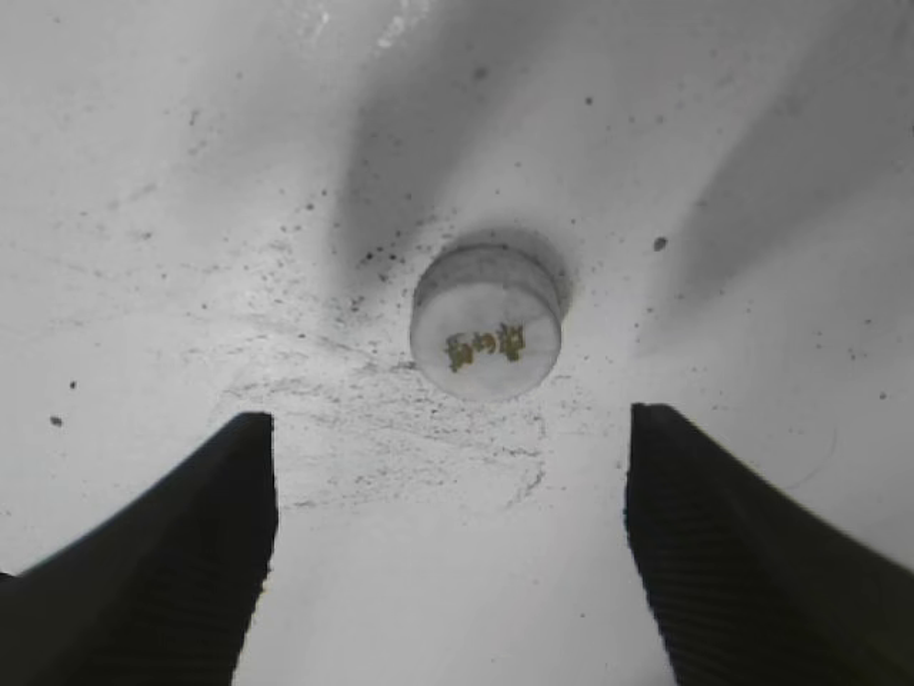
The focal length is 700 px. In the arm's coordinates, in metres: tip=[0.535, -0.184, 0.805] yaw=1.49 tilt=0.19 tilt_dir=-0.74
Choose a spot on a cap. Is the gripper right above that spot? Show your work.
Cap: pixel (486, 320)
Going straight down, the gripper lands at: (463, 394)
Error right in the picture ≈ 0.004 m
Error up in the picture ≈ 0.017 m
Picture right, in the arm's axes = (cos(yaw), sin(yaw)) = (cos(1.49), sin(1.49)) = (0.081, 0.997)
Picture up, in the arm's axes = (-sin(yaw), cos(yaw)) = (-0.997, 0.081)
Move = error right * picture right + error up * picture up = 0.004 * (0.081, 0.997) + 0.017 * (-0.997, 0.081) = (-0.017, 0.005) m
New position = tip + move = (0.535, -0.184) + (-0.017, 0.005) = (0.518, -0.179) m
Distance to move = sqrt((-0.017)^2 + 0.005^2) = 0.018 m
Lined up (within 0.02 m)? 0.018 < 0.02, so yes
